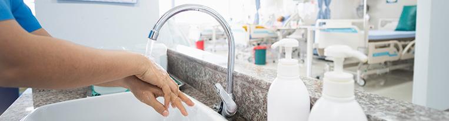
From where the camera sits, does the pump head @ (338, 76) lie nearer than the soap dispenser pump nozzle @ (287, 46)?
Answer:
yes
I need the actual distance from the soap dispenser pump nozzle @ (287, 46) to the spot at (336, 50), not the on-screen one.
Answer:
Around 16.8 cm.
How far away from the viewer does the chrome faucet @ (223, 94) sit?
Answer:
93.2 cm from the camera.
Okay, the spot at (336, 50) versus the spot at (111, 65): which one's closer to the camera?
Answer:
The spot at (336, 50), I think.
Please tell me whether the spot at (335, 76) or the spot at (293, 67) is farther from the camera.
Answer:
The spot at (293, 67) sits farther back.
